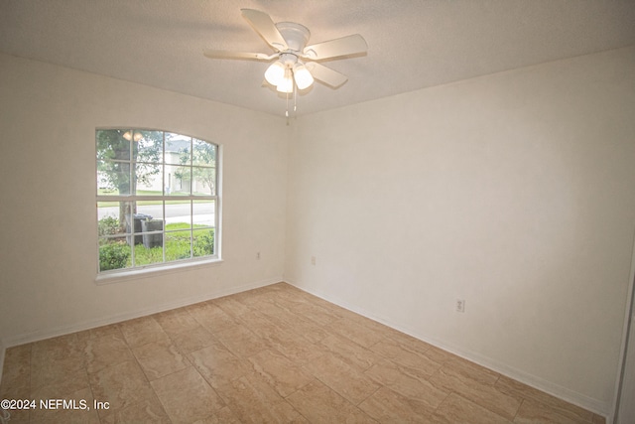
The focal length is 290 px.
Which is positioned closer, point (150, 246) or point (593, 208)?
point (593, 208)

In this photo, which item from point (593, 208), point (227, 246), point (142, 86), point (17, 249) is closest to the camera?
point (593, 208)

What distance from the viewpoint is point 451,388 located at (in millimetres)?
2242

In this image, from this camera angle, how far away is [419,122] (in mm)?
2938

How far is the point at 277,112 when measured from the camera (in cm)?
407

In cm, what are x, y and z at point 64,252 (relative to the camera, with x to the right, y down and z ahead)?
(-240, 39, 276)

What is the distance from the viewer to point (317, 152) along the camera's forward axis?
3.99 m

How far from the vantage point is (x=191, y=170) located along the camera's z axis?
366cm

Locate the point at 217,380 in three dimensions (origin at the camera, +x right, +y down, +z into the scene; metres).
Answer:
(-0.77, 1.30, 2.24)

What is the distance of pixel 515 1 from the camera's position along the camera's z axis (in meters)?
1.53

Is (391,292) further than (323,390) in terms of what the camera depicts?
Yes

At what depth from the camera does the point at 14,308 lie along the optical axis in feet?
8.36

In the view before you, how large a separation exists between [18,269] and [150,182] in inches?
53.1

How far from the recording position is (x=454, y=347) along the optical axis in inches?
108

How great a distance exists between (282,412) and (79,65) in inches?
130

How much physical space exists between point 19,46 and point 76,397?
8.69 ft

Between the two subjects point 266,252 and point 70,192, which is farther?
point 266,252

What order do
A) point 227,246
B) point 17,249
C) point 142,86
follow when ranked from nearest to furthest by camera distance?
point 17,249
point 142,86
point 227,246

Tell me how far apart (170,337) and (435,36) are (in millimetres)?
3372

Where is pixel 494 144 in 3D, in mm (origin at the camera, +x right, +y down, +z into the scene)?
(1502, -572, 2467)

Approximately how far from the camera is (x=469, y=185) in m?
2.62

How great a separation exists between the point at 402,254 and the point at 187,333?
2359mm

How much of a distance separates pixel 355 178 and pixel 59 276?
10.4 feet
